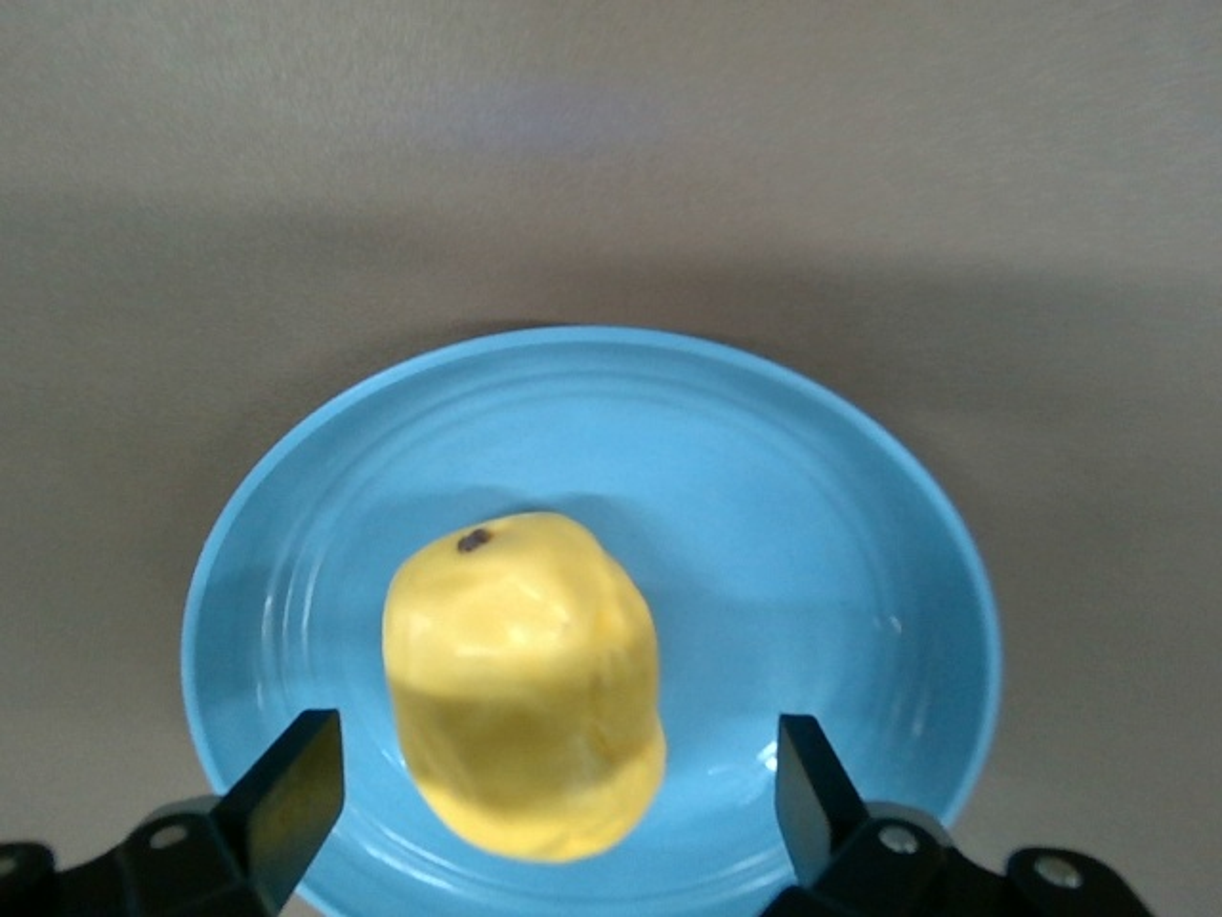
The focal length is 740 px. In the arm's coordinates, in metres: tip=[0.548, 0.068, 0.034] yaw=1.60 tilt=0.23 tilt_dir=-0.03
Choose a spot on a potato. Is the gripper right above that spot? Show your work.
Potato: at (520, 681)
Where the gripper would land: (567, 730)
Offset right in the picture ~ -0.008 m
Offset up in the picture ~ 0.020 m
Picture right, in the arm's axes = (cos(yaw), sin(yaw)) = (cos(1.60), sin(1.60)) = (-0.029, 1.000)
Picture up, in the arm's axes = (-sin(yaw), cos(yaw)) = (-1.000, -0.029)
Move = offset right * picture right + offset up * picture up = -0.008 * (-0.029, 1.000) + 0.020 * (-1.000, -0.029) = (-0.020, -0.009) m
New position = tip + move = (0.548, 0.068) + (-0.020, -0.009) = (0.528, 0.059) m
Distance to move = sqrt((-0.020)**2 + (-0.009)**2) = 0.022 m
Lined up (within 0.02 m)? 0.022 >= 0.02, so no
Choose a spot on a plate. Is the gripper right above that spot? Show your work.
Plate: at (802, 556)
Where the gripper would land: (567, 730)
Offset right in the picture ~ 0.058 m
Offset up in the picture ~ 0.027 m
Picture right, in the arm's axes = (cos(yaw), sin(yaw)) = (cos(1.60), sin(1.60)) = (-0.029, 1.000)
Picture up, in the arm's axes = (-sin(yaw), cos(yaw)) = (-1.000, -0.029)
Move = offset right * picture right + offset up * picture up = 0.058 * (-0.029, 1.000) + 0.027 * (-1.000, -0.029) = (-0.029, 0.057) m
New position = tip + move = (0.548, 0.068) + (-0.029, 0.057) = (0.519, 0.125) m
Distance to move = sqrt((-0.029)**2 + 0.057**2) = 0.064 m
Lined up (within 0.02 m)? 0.064 >= 0.02, so no
